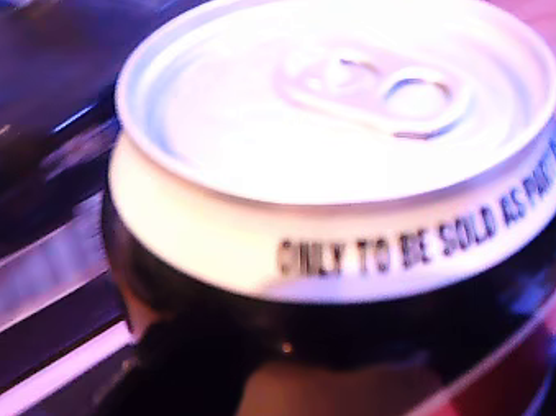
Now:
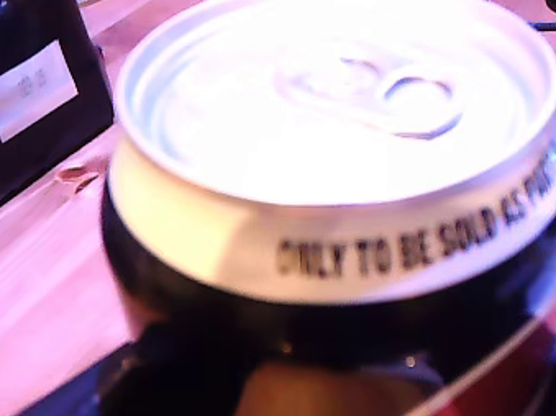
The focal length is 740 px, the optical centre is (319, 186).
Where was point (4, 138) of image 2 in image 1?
hidden
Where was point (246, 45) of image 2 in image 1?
moved
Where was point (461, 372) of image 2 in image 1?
on the gripper
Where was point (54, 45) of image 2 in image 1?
hidden
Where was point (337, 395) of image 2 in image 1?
moved
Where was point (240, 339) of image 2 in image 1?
on the gripper
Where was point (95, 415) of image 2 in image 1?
on the gripper
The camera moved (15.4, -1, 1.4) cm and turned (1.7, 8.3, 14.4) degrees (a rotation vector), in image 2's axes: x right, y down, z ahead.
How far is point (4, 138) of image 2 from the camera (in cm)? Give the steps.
In image 1: hidden, so can't triangulate
Estimated depth ≈ 43.4 cm
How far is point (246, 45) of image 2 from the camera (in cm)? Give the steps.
In image 1: it moved, so can't triangulate
Estimated depth ≈ 10.3 cm
